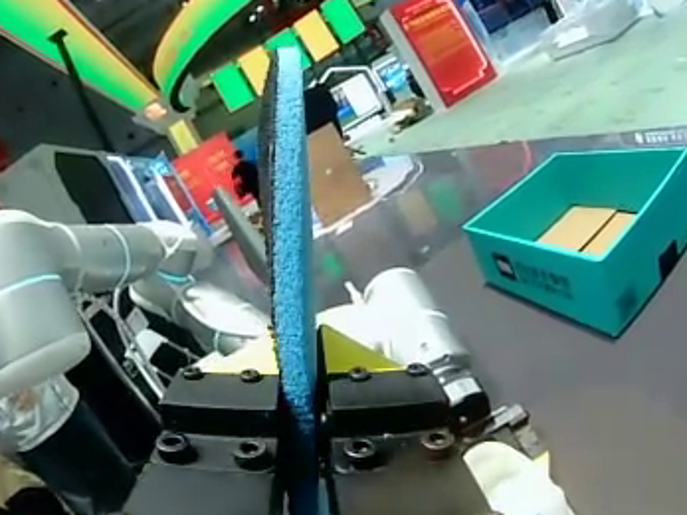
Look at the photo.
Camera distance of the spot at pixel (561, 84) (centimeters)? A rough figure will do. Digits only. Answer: 480
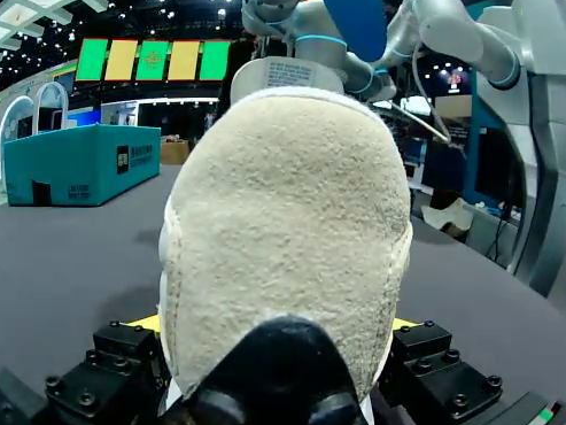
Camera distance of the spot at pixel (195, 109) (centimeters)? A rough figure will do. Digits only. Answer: 419
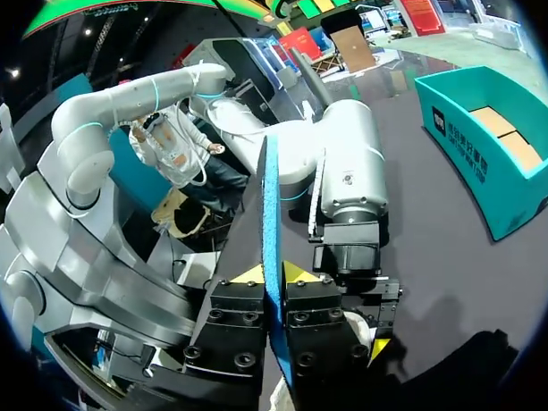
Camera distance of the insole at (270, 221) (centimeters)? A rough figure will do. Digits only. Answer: 9
